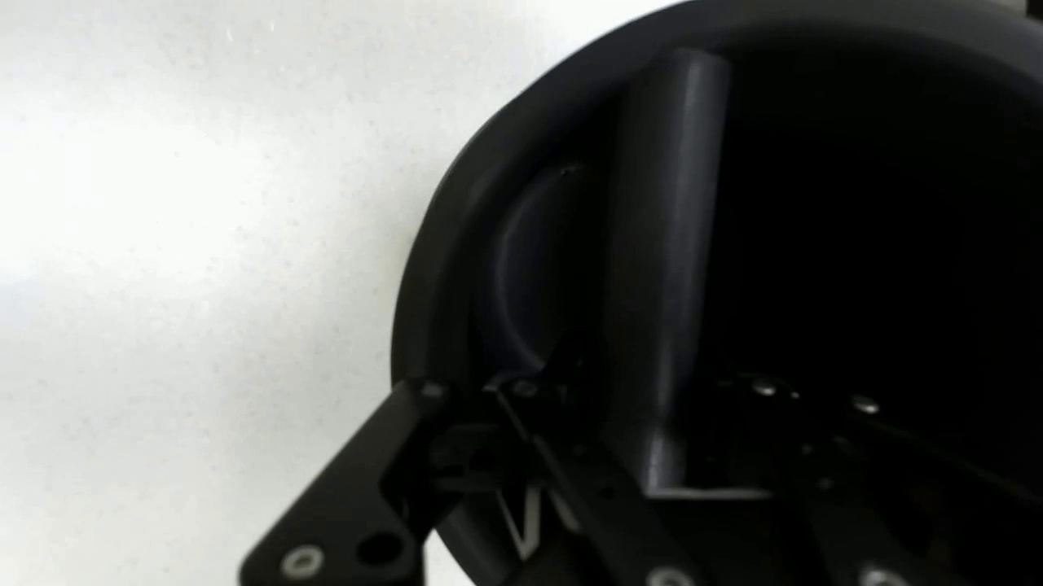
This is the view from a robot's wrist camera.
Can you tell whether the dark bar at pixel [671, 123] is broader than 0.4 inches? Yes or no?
Yes
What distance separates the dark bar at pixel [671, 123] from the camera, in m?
0.123 meters
